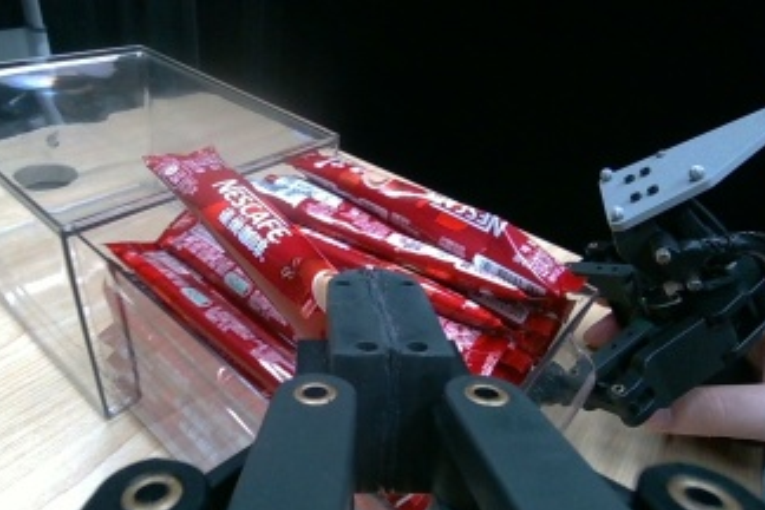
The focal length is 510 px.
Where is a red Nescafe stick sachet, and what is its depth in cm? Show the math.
Position in the image: (442, 220)
Endpoints: (306, 153), (579, 287)
Size in the image = √((579 - 306)² + (287 - 153)²) = 304 px
True size ≈ 14.1 cm
Distance = focal length · true size / size in the image = 510 · 14.1 / 304 = 23.7 cm
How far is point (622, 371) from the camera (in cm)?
24.1
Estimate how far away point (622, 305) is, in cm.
28.7
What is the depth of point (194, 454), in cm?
21.5
